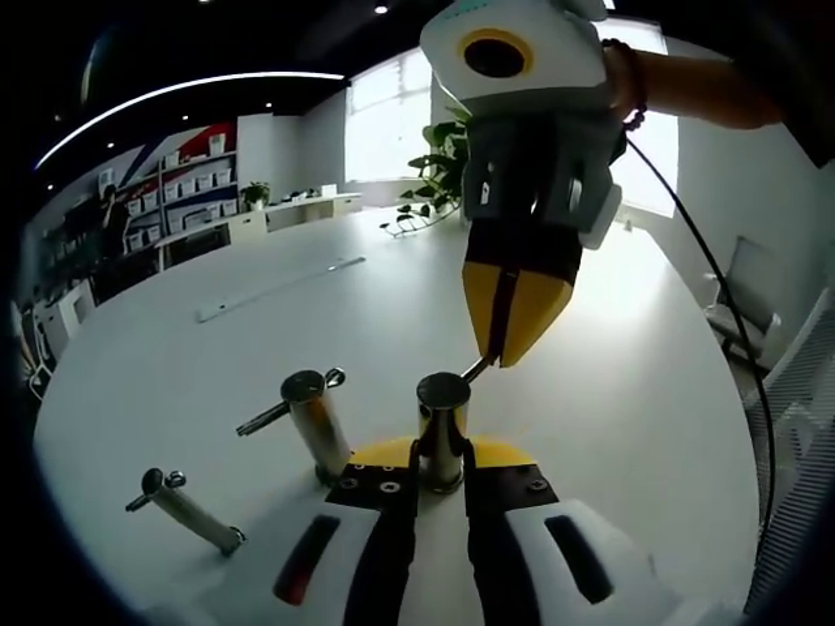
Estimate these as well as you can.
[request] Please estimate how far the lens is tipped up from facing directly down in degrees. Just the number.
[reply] 62
